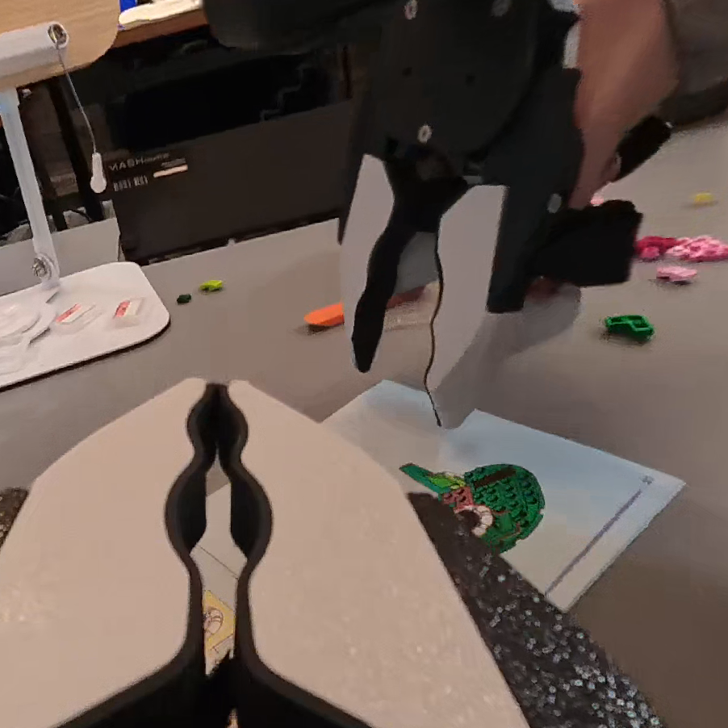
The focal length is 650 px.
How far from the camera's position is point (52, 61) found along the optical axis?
1.283ft

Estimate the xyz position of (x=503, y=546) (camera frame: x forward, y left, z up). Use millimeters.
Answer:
(223, -42, -61)

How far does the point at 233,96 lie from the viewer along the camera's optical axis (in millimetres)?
1710

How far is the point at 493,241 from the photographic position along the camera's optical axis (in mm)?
235

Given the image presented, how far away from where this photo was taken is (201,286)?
0.447m

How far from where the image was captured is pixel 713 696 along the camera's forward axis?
0.176 m

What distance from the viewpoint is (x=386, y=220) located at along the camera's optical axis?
10.77 inches

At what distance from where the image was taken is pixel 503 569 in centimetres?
8.7

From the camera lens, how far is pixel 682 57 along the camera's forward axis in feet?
0.841

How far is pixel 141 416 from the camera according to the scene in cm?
10.6
